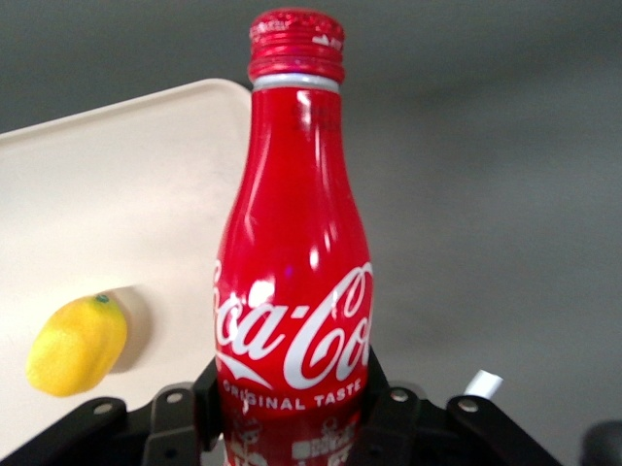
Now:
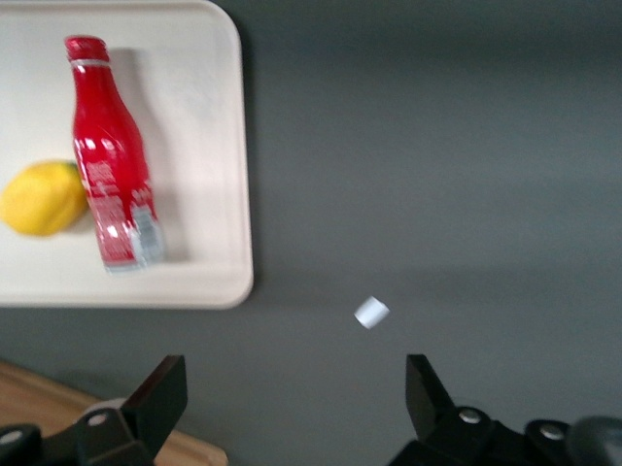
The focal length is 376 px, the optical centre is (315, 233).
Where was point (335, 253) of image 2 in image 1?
[428, 331]
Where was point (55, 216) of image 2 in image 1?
[96, 365]
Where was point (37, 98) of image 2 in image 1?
[48, 233]
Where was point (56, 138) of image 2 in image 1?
[78, 273]
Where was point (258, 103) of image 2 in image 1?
hidden
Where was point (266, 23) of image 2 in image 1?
hidden
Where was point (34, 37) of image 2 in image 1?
[33, 167]
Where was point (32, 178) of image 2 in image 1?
[60, 332]
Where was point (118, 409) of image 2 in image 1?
on the gripper
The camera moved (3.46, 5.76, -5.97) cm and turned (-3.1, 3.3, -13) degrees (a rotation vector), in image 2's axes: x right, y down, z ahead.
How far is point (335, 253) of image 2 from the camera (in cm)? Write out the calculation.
Same point in image 1: (428, 331)
Lens distortion: small
With the camera's turn undone = (428, 331) rotated by (3.1, -3.3, 13) degrees = (382, 328)
Parallax in y = 328 − 253 = 75 px
Pixels from centre = 328 − 233 = 95 px
Depth = (focal length × move down − pixels from centre × move ahead) ÷ parallax = (376 × 5.76 − 95 × (-5.97)) ÷ 75 = (2165.76 − (-567.15)) ÷ 75 = 2732.91 ÷ 75 = 36.4 cm
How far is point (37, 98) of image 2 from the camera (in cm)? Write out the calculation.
Same point in image 1: (48, 233)
Lens distortion: small
With the camera's turn undone = (48, 233) rotated by (3.1, -3.3, 13) degrees = (22, 147)
Parallax in y = 147 − 98 = 49 px
Pixels from centre = 147 − 233 = -86 px
Depth = (focal length × move down − pixels from centre × move ahead) ÷ parallax = (376 × 5.76 − (-86) × (-5.97)) ÷ 49 = (2165.76 − 513.42) ÷ 49 = 1652.34 ÷ 49 = 33.7 cm
